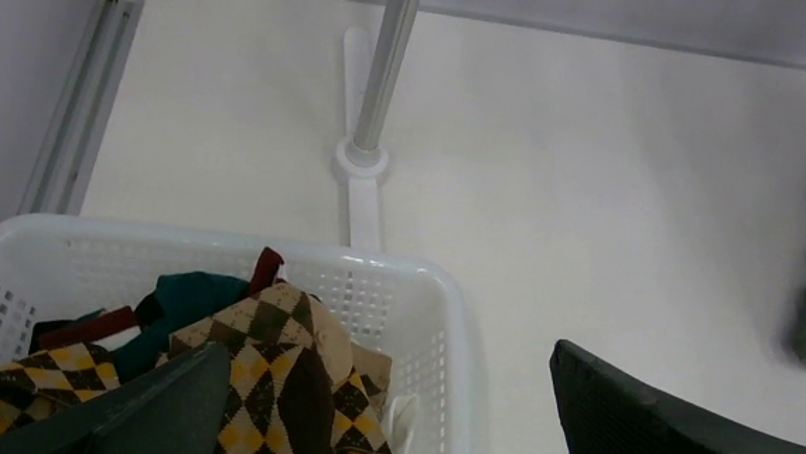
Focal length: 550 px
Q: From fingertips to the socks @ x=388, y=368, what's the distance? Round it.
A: approx. 32 cm
